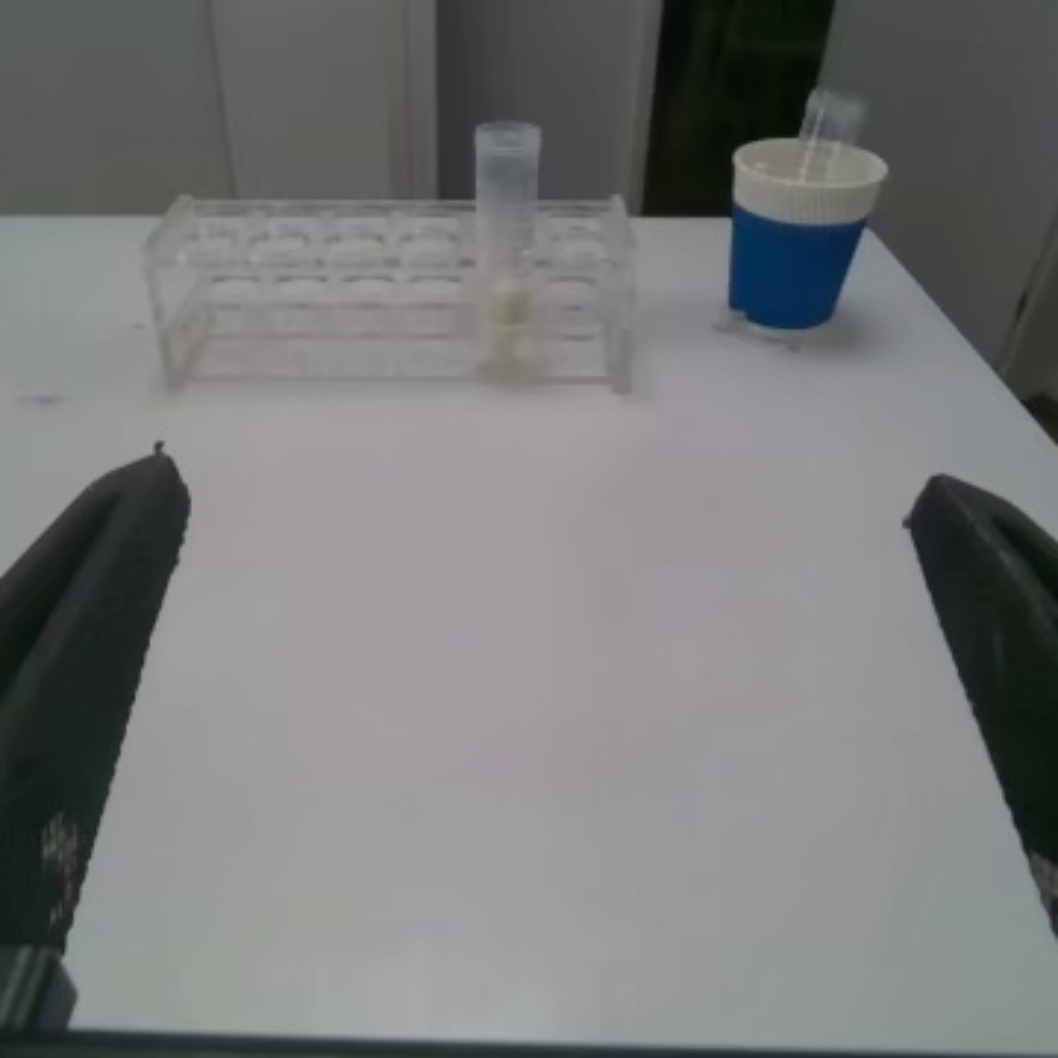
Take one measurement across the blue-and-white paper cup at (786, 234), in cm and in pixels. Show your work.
Actual span ≈ 6.4 cm
Endpoints: (734, 233), (860, 237)
Span in pixels = √((860 - 734)² + (237 - 233)²) = 126 px
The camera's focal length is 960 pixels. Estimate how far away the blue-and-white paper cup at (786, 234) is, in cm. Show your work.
Distance = focal length · actual span / span in pixels = 960 · 6.4 / 126 = 48.8 cm
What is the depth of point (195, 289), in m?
0.47
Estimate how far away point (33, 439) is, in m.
0.45
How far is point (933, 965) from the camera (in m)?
0.25
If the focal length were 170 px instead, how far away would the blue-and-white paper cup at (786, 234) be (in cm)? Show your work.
Distance = focal length · actual span / span in pixels = 170 · 6.4 / 126 = 8.6 cm
